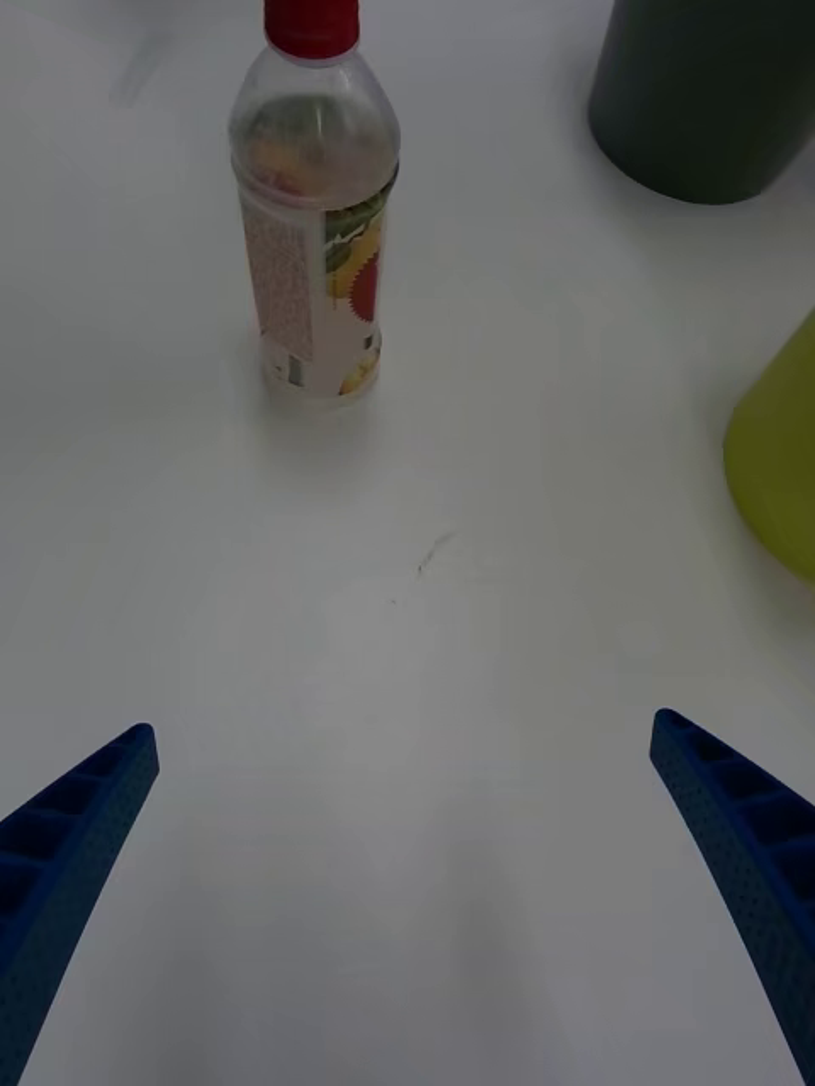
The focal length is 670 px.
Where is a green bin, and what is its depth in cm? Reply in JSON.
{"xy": [780, 452], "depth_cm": 35.0}
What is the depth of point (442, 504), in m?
0.371
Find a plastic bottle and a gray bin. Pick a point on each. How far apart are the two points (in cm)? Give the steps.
Plastic bottle: at (316, 219), depth ~ 25.9 cm
Gray bin: at (705, 94), depth ~ 41.0 cm
Offset across the image ~ 27.1 cm
Depth offset = 41.0 - 25.9 = 15.1 cm
Straight-line distance = sqrt(offset across the image**2 + depth offset**2) = sqrt(27.1**2 + 15.1**2) = 31.0 cm
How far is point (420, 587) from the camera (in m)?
0.353
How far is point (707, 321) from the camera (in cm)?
44.0
